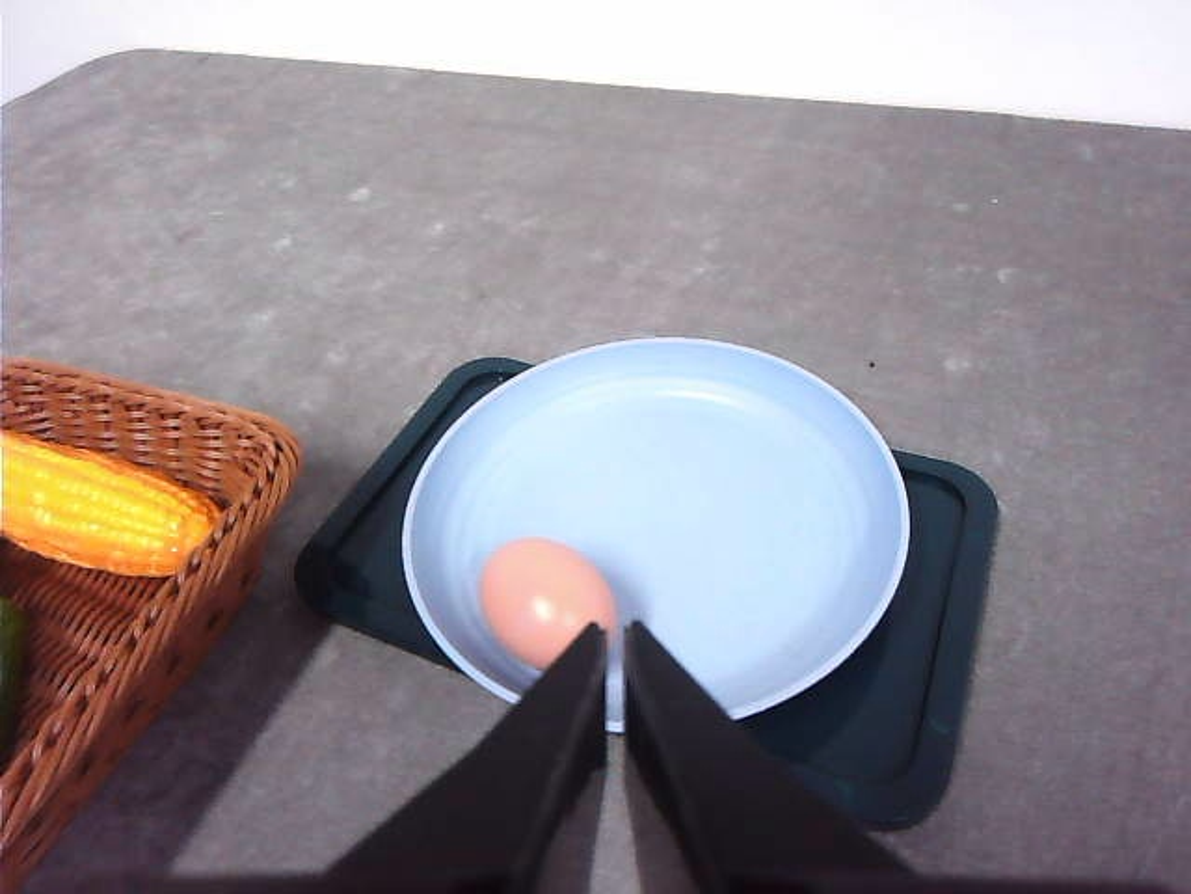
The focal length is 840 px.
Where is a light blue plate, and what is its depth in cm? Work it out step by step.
Location: (730, 492)
Edge pixels: (409, 505), (906, 542)
Size in the image = √((906 - 409)² + (542 - 505)²) = 498 px
Real size ≈ 19.4 cm
Depth = focal length · real size / size in the image = 840 · 19.4 / 498 = 32.7 cm
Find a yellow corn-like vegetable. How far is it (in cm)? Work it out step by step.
Location: (80, 507)
Edge pixels: (86, 565), (113, 456)
Size in the image = √((113 - 86)² + (565 - 456)²) = 112 px
Real size ≈ 4.5 cm
Depth = focal length · real size / size in the image = 840 · 4.5 / 112 = 33.8 cm
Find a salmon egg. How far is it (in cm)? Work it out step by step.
Location: (544, 591)
Edge pixels: (491, 625), (593, 566)
Size in the image = √((593 - 491)² + (625 - 566)²) = 118 px
Real size ≈ 4.2 cm
Depth = focal length · real size / size in the image = 840 · 4.2 / 118 = 29.9 cm
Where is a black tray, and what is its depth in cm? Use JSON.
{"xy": [869, 736], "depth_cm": 28.9}
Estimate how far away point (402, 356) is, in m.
0.462
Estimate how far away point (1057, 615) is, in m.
0.321
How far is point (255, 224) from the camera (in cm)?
57.4
